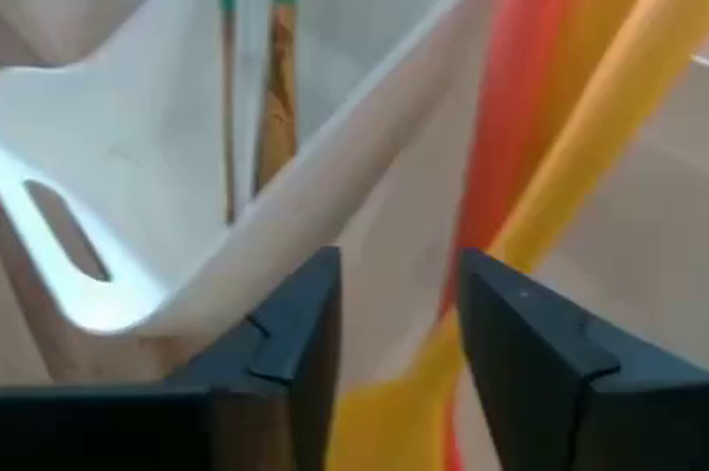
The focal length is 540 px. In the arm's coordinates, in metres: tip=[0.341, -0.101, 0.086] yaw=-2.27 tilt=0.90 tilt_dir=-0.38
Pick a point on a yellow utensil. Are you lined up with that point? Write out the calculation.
Yellow utensil: at (594, 140)
Going straight down, the gripper lands at: (484, 340)
Offset right in the picture ~ 0.040 m
Offset up in the picture ~ 0.030 m
Picture right, in the arm's axes = (cos(yaw), sin(yaw)) = (cos(-2.27), sin(-2.27)) = (-0.644, -0.765)
Picture up, in the arm's axes = (-sin(yaw), cos(yaw)) = (0.765, -0.644)
Move = offset right * picture right + offset up * picture up = 0.040 * (-0.644, -0.765) + 0.030 * (0.765, -0.644) = (-0.003, -0.050) m
Goal = tip + move = (0.341, -0.101) + (-0.003, -0.050) = (0.338, -0.151) m
Distance to move = sqrt((-0.003)**2 + (-0.050)**2) = 0.050 m
Lined up (within 0.02 m)? 0.050 >= 0.02, so no
